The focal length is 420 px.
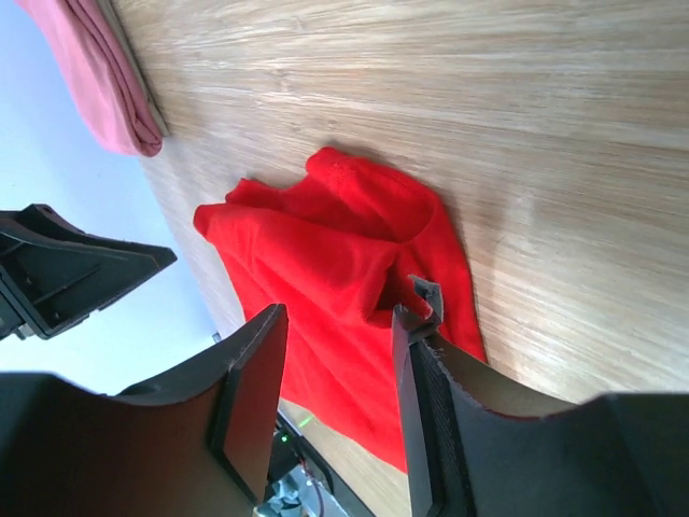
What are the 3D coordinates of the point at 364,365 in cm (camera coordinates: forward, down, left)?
(24.4, 6.2, -1.1)

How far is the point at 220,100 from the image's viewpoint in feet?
0.954

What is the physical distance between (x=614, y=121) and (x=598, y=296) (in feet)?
0.187

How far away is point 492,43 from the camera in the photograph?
0.402 feet

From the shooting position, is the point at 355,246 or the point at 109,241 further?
the point at 109,241

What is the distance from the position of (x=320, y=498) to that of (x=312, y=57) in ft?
2.542

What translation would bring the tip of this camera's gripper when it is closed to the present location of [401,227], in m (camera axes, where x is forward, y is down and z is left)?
(0.031, -0.031, -0.026)

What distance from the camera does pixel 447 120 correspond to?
0.489 ft

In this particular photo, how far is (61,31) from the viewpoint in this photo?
1.212 ft

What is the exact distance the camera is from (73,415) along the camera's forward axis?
0.039 meters

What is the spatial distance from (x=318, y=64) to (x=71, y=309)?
0.242 meters

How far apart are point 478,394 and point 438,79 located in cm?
11.2

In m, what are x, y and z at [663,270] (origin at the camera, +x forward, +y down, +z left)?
(0.116, 0.004, -0.088)

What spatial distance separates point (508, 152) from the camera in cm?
13.6

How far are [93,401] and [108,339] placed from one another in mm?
836

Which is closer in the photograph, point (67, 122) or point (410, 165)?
point (410, 165)

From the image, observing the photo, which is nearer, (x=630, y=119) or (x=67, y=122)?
(x=630, y=119)

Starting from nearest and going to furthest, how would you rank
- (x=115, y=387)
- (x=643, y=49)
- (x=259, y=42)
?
(x=643, y=49) → (x=259, y=42) → (x=115, y=387)

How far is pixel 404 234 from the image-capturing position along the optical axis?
0.180 m

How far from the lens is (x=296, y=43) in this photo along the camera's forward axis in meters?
0.194

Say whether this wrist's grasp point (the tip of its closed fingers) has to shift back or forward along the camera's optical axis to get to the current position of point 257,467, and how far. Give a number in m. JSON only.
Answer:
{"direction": "back", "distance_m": 0.045}

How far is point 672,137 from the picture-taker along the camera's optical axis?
0.100 m

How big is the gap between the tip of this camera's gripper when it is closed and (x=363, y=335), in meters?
0.080

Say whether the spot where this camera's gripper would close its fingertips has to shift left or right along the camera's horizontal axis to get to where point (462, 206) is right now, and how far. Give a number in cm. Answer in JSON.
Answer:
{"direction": "right", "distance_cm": 4.8}

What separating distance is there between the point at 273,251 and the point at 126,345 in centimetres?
69.7

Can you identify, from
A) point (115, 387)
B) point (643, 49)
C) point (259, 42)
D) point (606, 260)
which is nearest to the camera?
point (643, 49)

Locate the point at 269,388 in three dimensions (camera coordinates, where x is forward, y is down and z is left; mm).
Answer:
(116, 36, 21)
